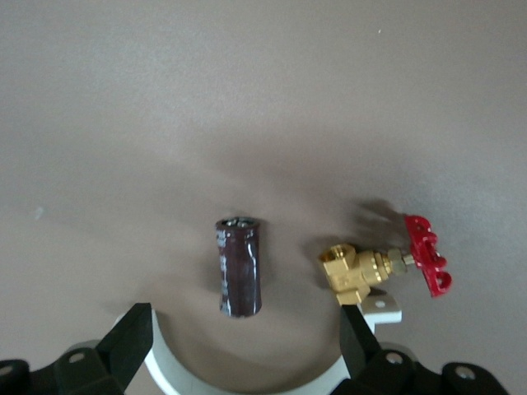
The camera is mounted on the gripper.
Q: Where's the dark electrolytic capacitor relative to you, gripper frame, all three ways?
A: Move 0.7 cm to the left, 1.8 cm up and 4.0 cm forward.
